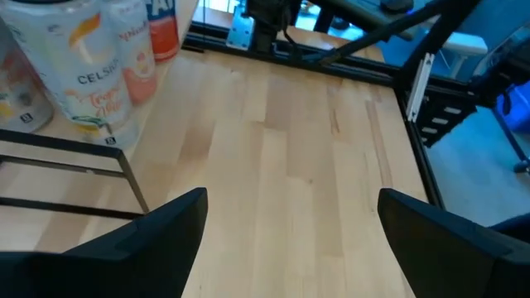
pointing at the can at (x=60, y=28): required horizontal and vertical move
(Unit: inches)
Answer: left: 5.4 inches; up: 2.8 inches
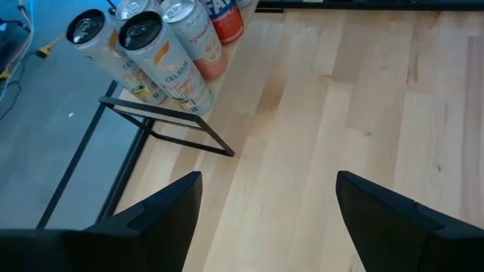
pointing at the red can at (x=222, y=23): required horizontal and vertical move
(Unit: inches)
Answer: left: 1.8 inches; up: 3.7 inches
